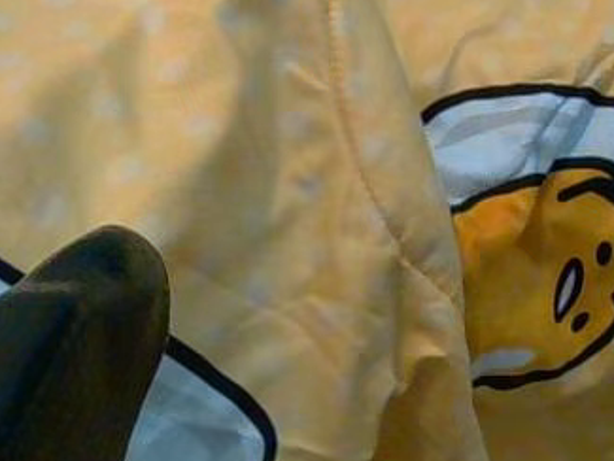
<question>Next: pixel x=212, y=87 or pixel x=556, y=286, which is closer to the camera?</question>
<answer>Pixel x=212, y=87.</answer>
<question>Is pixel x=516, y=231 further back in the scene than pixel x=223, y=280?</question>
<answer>Yes.</answer>
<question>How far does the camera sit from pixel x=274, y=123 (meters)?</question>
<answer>0.285 m.</answer>
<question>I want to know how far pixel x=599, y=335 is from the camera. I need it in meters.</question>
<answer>0.372 m.</answer>
